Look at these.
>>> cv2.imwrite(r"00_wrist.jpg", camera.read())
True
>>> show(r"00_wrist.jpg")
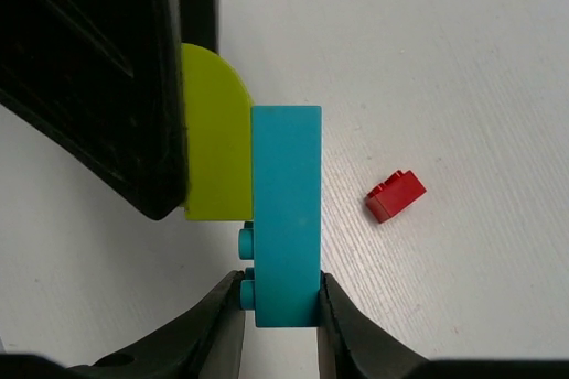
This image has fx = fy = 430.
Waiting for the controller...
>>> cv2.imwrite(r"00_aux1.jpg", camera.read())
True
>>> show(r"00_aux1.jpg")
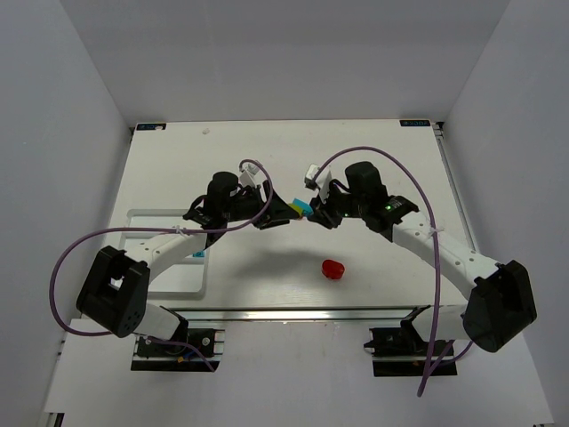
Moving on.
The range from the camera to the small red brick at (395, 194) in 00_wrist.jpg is 292 millimetres.
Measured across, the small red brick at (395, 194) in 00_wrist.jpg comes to 24 millimetres.
